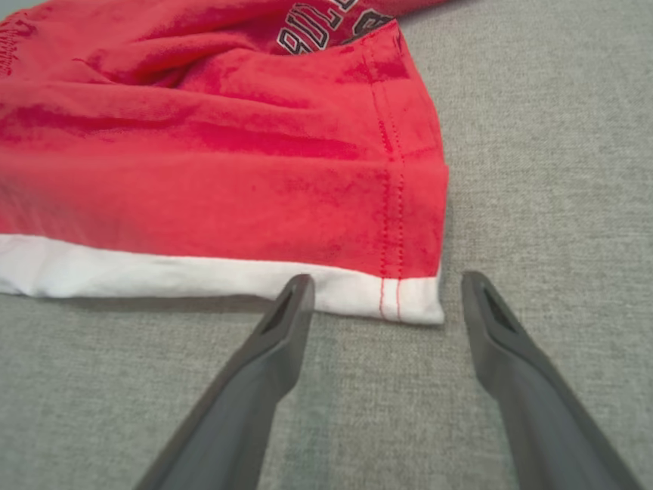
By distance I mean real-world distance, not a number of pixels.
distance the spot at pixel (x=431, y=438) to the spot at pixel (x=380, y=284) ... 4.2 centimeters
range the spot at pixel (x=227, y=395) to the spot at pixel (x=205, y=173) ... 7.8 centimeters
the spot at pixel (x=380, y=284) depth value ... 10.6 centimeters
